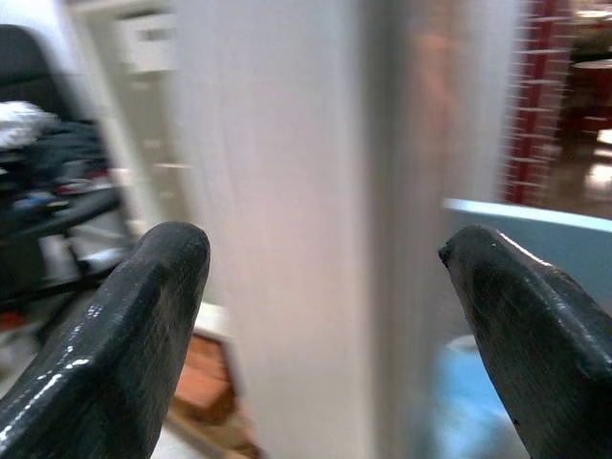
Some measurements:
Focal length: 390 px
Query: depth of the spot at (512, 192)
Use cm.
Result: I'd say 86.5 centimetres.
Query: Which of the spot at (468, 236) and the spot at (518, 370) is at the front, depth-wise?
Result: It looks like the spot at (518, 370) is nearer.
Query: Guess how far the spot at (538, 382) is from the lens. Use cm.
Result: Depth: 6.4 centimetres.
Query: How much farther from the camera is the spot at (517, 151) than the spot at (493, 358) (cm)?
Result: Approximately 75.1 centimetres.
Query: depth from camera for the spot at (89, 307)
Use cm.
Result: About 6.7 centimetres.
